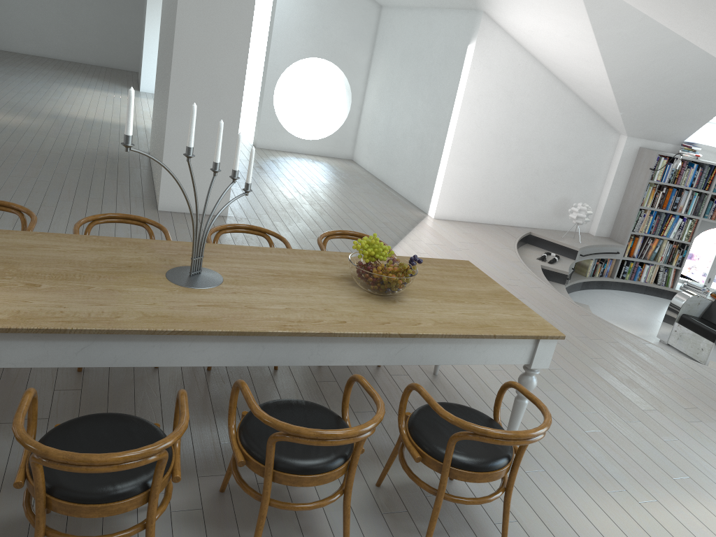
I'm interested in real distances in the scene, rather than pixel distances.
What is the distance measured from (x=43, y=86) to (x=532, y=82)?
31.2 feet

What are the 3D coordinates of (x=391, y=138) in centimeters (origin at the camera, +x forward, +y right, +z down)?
(961, 52, -173)

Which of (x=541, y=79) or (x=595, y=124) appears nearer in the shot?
(x=541, y=79)

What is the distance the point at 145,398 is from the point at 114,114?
28.8ft

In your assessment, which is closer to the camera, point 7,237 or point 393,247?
point 7,237

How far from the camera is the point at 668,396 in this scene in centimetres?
453

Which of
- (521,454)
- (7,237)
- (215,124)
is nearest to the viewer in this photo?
(521,454)

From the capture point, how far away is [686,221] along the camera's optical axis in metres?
8.84

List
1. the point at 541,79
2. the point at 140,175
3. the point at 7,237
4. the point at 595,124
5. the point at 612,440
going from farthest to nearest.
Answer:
1. the point at 595,124
2. the point at 541,79
3. the point at 140,175
4. the point at 612,440
5. the point at 7,237

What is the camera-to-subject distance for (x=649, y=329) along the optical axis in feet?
25.6

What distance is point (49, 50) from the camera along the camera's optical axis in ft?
55.1

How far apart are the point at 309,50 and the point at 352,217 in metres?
4.03

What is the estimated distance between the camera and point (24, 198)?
5.86 meters

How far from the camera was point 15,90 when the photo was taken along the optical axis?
11.2m

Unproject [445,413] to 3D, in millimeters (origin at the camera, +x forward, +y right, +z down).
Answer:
(2380, 334, 628)

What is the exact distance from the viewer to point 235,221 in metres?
6.45

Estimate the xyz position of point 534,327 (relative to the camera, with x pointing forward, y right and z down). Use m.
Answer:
(3.14, 0.90, 0.39)

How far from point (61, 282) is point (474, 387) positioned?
2622 millimetres

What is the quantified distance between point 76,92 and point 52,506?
470 inches

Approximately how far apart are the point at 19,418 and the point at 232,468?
0.85 meters

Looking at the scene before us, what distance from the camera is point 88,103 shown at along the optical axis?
37.2ft

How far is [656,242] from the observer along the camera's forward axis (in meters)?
8.97

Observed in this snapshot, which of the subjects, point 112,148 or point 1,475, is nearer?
point 1,475
